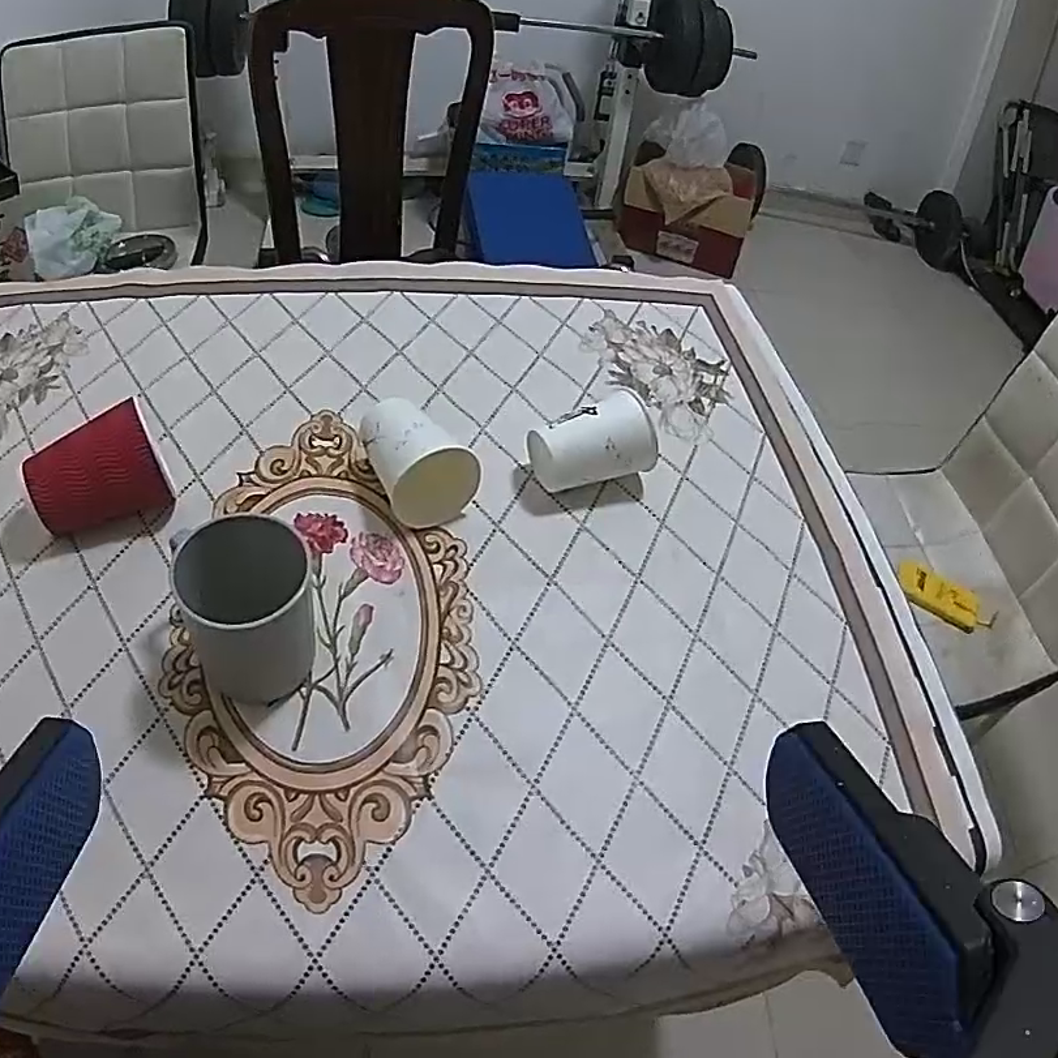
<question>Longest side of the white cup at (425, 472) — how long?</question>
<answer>0.102 m</answer>
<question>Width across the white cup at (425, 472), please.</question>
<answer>0.062 m</answer>
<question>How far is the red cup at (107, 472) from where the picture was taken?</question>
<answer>0.550 m</answer>
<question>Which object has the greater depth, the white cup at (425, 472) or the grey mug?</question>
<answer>The white cup</answer>
